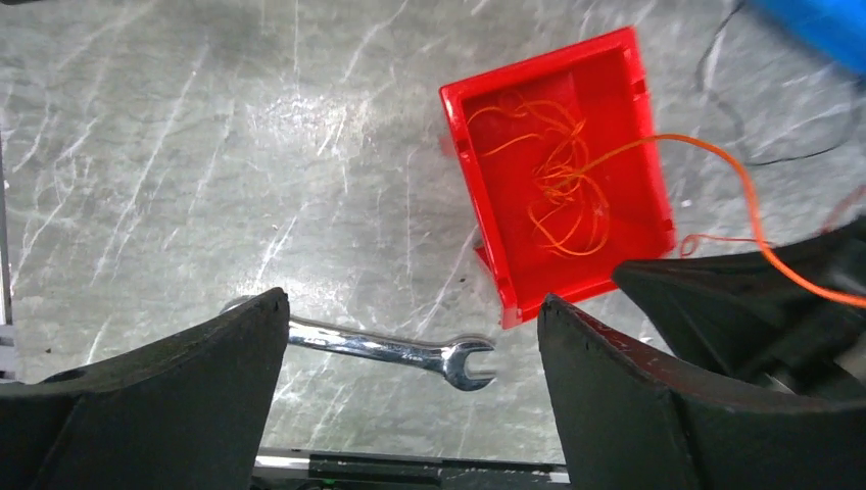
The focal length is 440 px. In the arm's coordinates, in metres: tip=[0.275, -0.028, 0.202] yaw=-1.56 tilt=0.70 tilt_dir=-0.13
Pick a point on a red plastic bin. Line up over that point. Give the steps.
Red plastic bin: pixel (587, 76)
Where the gripper would land: (394, 220)
Gap right in the image ~ 0.133 m
Gap up in the image ~ 0.106 m
Image right, in the arm's axes = (cos(yaw), sin(yaw)) = (cos(-1.56), sin(-1.56)) = (0.011, -1.000)
Image up, in the arm's axes = (-sin(yaw), cos(yaw)) = (1.000, 0.011)
Move = gap right * image right + gap up * image up = 0.133 * (0.011, -1.000) + 0.106 * (1.000, 0.011) = (0.107, -0.132) m
Goal = tip + move = (0.275, -0.028) + (0.107, -0.132) = (0.382, -0.160) m
Length of the move = sqrt(0.107**2 + (-0.132)**2) = 0.170 m
Lined up before the move (within 0.02 m)? 0.170 >= 0.02, so no
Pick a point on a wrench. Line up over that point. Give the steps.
Wrench: pixel (440, 357)
Where the gripper would land: (394, 220)
Gap right in the image ~ 0.038 m
Gap up in the image ~ -0.114 m
Image right, in the arm's axes = (cos(yaw), sin(yaw)) = (cos(-1.56), sin(-1.56)) = (0.011, -1.000)
Image up, in the arm's axes = (-sin(yaw), cos(yaw)) = (1.000, 0.011)
Move = gap right * image right + gap up * image up = 0.038 * (0.011, -1.000) + (-0.114) * (1.000, 0.011) = (-0.114, -0.039) m
Goal = tip + move = (0.275, -0.028) + (-0.114, -0.039) = (0.161, -0.067) m
Length of the move = sqrt((-0.114)**2 + (-0.039)**2) = 0.120 m
Lined up before the move (within 0.02 m)? 0.120 >= 0.02, so no
